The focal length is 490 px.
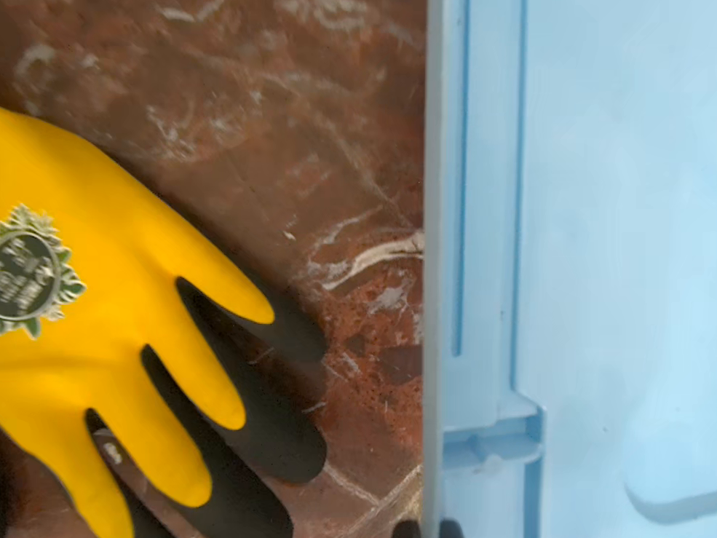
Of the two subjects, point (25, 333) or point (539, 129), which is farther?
point (25, 333)

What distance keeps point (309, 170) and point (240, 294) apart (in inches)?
2.12

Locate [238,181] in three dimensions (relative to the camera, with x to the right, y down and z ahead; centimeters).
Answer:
(-4.6, -3.2, 20.5)

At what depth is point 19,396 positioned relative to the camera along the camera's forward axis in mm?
179

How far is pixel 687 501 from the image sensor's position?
0.358 feet

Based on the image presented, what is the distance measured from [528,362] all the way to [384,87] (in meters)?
0.134

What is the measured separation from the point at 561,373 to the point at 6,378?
6.91 inches

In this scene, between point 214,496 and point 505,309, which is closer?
point 505,309

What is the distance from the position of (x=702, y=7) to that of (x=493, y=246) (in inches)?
2.78

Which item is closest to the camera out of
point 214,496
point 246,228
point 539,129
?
point 539,129

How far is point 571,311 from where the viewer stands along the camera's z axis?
0.100m

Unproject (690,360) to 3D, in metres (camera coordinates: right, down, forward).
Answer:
(0.079, 0.020, 0.106)

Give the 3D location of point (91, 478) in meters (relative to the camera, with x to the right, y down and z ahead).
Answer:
(-0.085, 0.064, 0.174)

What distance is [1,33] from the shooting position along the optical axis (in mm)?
212

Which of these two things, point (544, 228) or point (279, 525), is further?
point (279, 525)

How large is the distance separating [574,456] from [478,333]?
0.037 metres

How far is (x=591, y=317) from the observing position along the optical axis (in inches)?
3.97

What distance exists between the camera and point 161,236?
7.30 inches

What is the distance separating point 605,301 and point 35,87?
220mm

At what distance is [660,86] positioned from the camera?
0.326ft

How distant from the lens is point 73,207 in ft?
0.599

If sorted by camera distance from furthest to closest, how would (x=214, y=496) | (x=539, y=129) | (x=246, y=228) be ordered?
(x=246, y=228), (x=214, y=496), (x=539, y=129)

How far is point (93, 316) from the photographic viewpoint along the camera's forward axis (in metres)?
0.181
